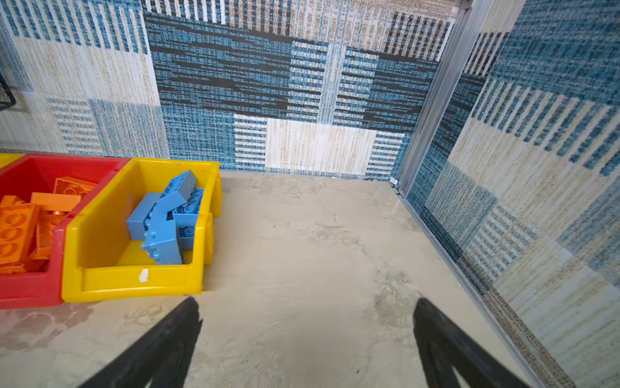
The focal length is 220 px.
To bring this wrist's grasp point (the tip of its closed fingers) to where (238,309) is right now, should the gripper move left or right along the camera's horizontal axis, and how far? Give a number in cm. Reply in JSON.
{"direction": "left", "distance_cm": 7.9}

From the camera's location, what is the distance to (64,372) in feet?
0.62

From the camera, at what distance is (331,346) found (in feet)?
0.78

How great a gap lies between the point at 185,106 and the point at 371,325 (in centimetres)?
48.8

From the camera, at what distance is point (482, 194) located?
364 mm

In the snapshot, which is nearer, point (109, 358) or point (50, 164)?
point (109, 358)

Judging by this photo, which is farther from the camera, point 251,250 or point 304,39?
point 304,39

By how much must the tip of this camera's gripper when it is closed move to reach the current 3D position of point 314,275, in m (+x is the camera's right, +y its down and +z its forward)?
(0.011, 0.058, 0.208)

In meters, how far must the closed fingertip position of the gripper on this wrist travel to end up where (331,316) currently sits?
0.19

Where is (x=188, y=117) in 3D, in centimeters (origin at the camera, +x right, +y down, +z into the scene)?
(-24.7, -14.5, 45.7)

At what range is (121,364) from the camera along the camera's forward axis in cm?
6.2

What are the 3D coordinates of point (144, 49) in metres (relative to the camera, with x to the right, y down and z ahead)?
(-0.292, -0.239, 0.391)

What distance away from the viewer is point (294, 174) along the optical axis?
54.8 cm

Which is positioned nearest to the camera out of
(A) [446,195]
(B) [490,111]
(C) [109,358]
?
(C) [109,358]

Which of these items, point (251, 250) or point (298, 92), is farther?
point (298, 92)

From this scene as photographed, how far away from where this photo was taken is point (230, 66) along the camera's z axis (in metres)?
0.42

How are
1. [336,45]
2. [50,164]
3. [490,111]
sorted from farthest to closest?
[336,45], [490,111], [50,164]

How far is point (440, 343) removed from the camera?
3.06 inches

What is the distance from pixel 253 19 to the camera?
1.263 ft

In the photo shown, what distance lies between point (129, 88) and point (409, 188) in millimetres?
647

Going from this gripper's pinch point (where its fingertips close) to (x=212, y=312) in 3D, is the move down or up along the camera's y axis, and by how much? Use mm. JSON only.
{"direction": "down", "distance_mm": 76}

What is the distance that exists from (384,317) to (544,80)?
1.178 feet

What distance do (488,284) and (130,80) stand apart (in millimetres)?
705

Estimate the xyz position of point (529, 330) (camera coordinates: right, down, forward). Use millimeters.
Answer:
(279, 161, 271)

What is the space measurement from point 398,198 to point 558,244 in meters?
0.26

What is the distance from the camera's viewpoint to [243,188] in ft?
1.42

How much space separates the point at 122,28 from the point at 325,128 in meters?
0.40
